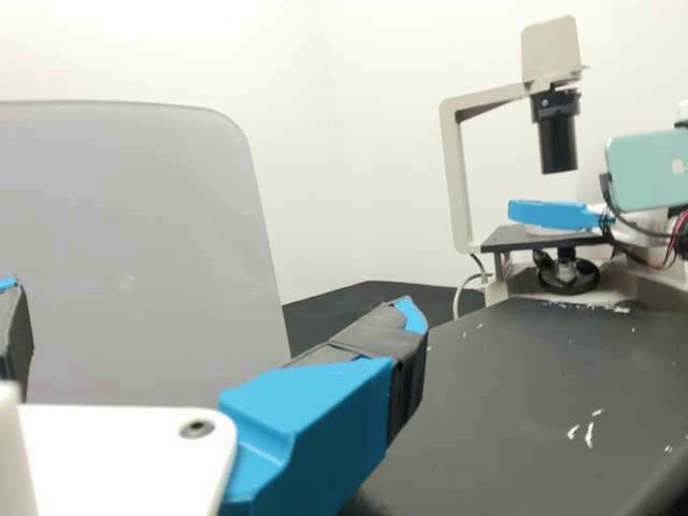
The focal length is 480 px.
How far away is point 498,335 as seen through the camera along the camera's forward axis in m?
0.416

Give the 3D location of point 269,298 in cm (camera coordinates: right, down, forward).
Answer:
(-6.2, 3.3, 41.3)

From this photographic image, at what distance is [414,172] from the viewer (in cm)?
107.0

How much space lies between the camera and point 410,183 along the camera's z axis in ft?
3.554

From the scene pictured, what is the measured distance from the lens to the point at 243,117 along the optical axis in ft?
3.550

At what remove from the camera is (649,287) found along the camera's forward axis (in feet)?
1.742

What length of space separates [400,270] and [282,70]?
0.550 m

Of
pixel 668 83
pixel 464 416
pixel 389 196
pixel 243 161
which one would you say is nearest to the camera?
pixel 464 416

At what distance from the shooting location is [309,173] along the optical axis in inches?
46.36

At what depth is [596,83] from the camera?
29.59 inches

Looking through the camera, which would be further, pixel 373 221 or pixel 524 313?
pixel 373 221

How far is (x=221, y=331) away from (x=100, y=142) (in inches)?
6.38

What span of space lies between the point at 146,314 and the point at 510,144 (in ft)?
2.414

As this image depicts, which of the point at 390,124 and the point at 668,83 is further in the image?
the point at 390,124

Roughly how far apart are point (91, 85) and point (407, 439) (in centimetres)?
91.8

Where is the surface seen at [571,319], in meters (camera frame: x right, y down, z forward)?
(0.201, 0.053, 0.424)

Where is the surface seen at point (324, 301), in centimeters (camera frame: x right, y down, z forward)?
(-4.0, 9.5, 108.4)

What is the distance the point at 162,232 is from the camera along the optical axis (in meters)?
0.356

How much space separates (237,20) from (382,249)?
61.4cm

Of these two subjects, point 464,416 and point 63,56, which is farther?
point 63,56

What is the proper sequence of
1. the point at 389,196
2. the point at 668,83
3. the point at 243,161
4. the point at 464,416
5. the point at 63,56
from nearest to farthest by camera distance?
the point at 464,416 < the point at 243,161 < the point at 668,83 < the point at 63,56 < the point at 389,196

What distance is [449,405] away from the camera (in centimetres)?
31.0

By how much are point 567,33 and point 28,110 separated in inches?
21.35
